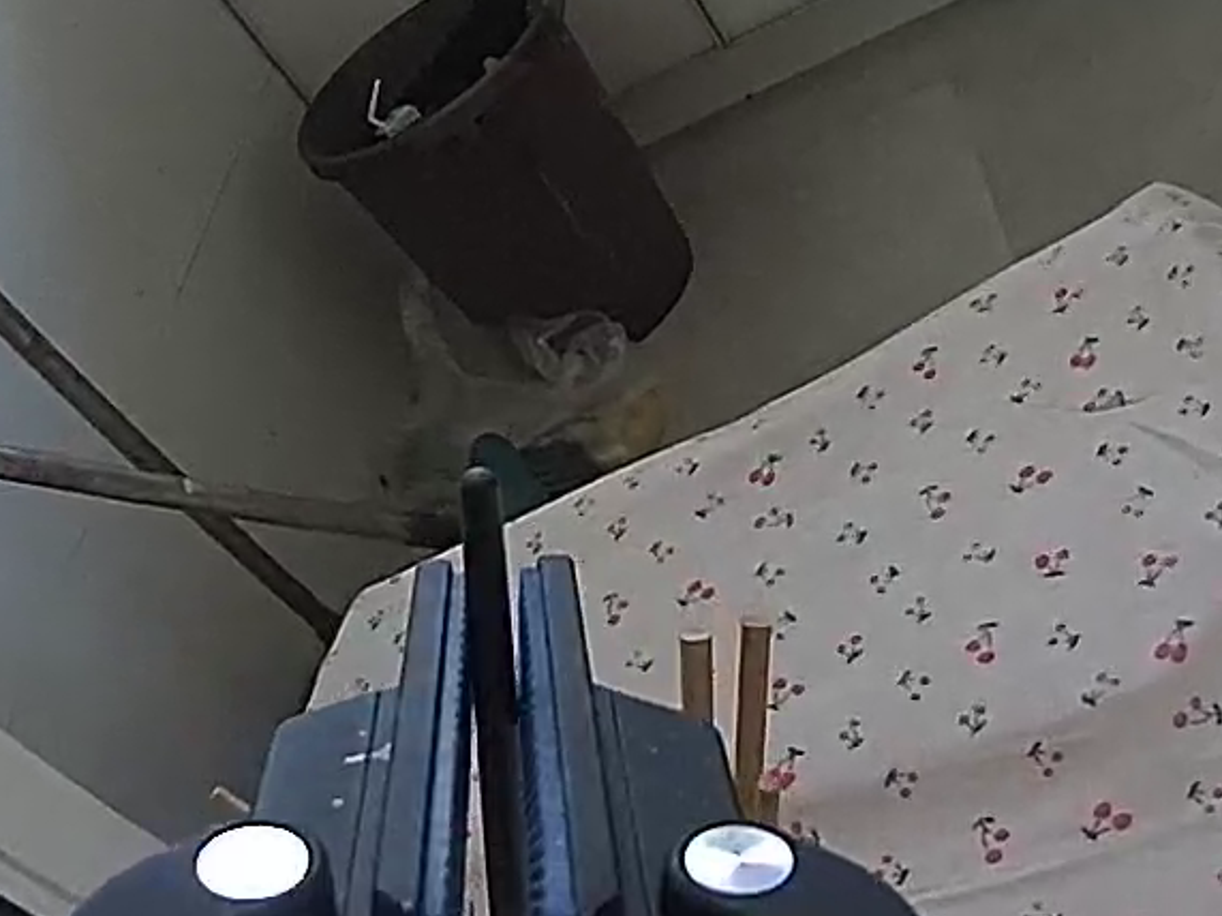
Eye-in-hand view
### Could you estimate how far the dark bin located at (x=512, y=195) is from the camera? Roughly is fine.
About 1.05 m from the camera.

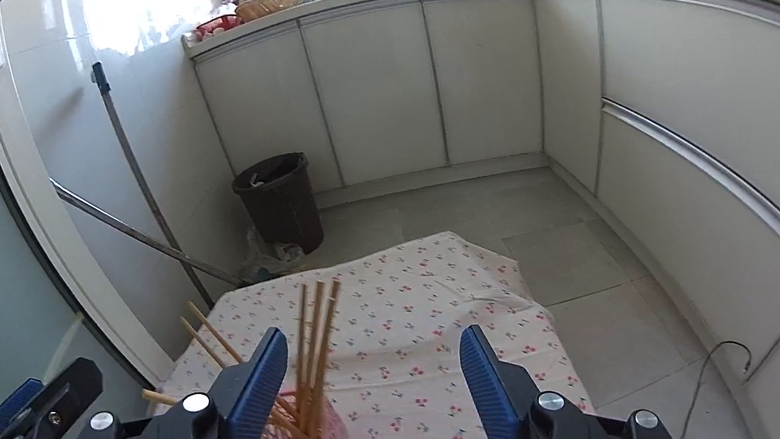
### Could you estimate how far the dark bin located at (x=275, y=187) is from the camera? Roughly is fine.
About 0.97 m from the camera.

